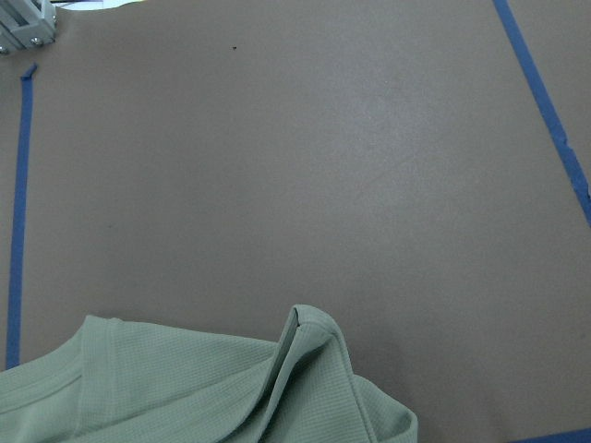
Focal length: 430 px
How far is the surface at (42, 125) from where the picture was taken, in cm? 36 cm
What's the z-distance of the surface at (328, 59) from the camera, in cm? 34 cm
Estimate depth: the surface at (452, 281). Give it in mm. 272 mm
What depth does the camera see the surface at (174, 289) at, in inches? 12 in
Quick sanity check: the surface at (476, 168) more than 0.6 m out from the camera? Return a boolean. false
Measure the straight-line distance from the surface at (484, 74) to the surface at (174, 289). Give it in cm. 28 cm
